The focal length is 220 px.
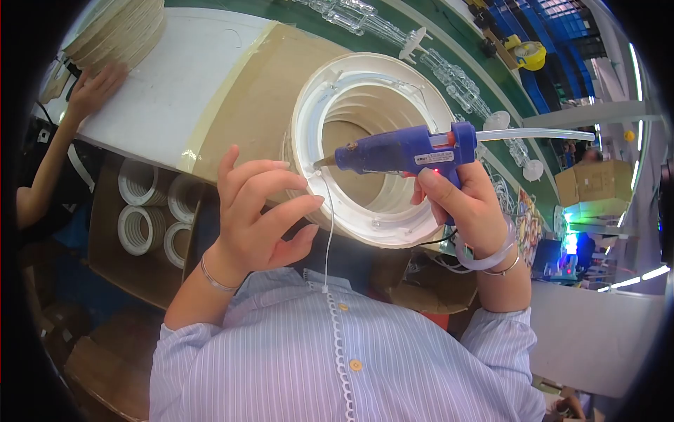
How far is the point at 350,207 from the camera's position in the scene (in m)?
0.22

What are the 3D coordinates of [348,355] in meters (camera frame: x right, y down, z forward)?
(0.002, 0.138, 0.177)

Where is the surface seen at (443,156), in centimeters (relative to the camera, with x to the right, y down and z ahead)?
(7.0, -4.0, 14.1)

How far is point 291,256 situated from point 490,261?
18.0cm

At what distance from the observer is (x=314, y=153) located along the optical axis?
0.20 meters

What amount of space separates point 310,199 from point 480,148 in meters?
0.49

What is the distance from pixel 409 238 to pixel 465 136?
0.14 m

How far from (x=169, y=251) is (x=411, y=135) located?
1.07 metres

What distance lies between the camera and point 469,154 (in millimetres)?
133

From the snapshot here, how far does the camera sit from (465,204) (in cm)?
14.6

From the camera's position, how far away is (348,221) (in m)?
0.22

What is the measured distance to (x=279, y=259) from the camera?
177 millimetres

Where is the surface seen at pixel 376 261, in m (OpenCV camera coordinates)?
(0.083, 0.133, 0.585)

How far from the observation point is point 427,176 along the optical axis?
0.487 ft

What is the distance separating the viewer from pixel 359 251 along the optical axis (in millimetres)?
586

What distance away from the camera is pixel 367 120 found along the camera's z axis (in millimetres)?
330
